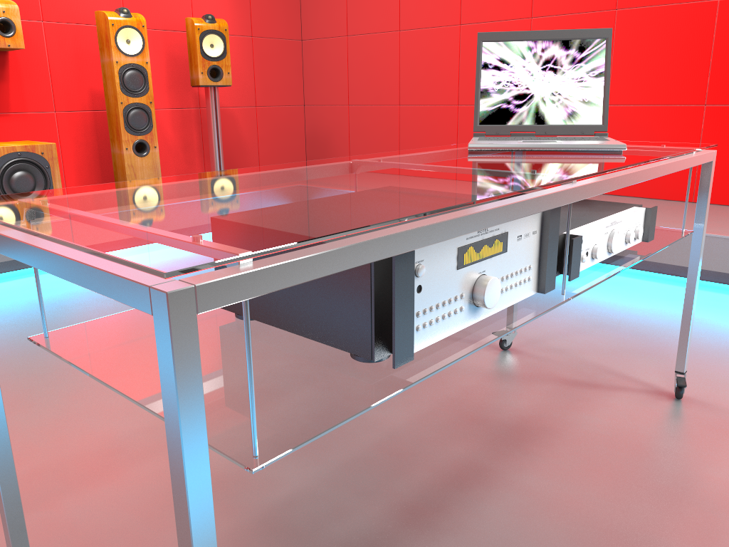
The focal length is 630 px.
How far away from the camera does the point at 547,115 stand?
164 cm

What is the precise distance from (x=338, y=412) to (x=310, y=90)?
4.69 meters

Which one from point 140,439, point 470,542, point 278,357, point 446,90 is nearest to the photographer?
point 278,357

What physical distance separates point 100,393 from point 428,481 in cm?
101

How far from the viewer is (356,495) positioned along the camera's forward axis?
4.40ft

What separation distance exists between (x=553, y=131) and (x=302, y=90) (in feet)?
12.5

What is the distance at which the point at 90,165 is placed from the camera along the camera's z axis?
12.9 ft

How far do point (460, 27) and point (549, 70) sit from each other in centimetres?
265

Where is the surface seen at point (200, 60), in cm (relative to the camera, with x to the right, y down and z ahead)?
(-99, -129, 381)

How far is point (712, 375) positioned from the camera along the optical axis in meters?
1.89

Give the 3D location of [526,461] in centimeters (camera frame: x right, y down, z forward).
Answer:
(37, 43, 146)

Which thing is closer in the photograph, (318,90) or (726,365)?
(726,365)

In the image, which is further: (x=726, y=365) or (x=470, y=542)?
(x=726, y=365)

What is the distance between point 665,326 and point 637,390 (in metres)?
0.60

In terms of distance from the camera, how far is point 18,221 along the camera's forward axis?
685 mm

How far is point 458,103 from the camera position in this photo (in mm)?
4190

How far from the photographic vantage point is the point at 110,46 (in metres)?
3.42

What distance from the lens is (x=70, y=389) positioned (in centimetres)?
185

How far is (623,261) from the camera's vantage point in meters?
1.31

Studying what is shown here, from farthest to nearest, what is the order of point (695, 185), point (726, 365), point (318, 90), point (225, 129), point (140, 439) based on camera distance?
1. point (318, 90)
2. point (225, 129)
3. point (695, 185)
4. point (726, 365)
5. point (140, 439)

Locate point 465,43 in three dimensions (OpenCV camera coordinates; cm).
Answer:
(65, -148, 406)

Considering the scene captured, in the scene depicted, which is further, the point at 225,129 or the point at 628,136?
the point at 225,129

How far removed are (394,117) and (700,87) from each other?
2027 mm
